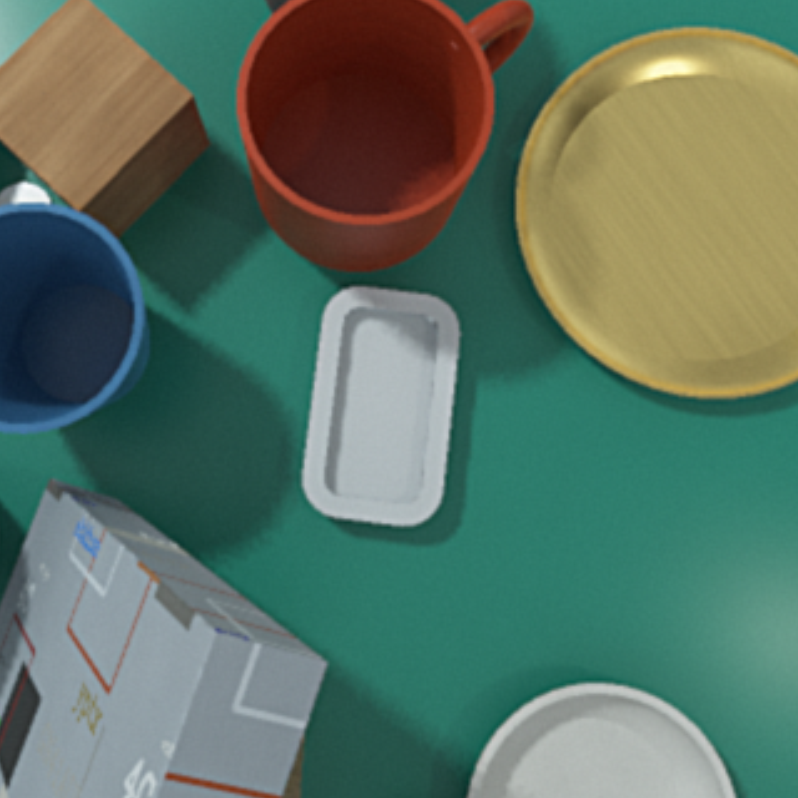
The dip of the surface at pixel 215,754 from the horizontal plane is 26°.
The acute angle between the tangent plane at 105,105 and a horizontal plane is 0°.
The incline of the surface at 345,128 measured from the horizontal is 0°.
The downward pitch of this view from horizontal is 85°.
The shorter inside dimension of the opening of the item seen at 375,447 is 4 centimeters.
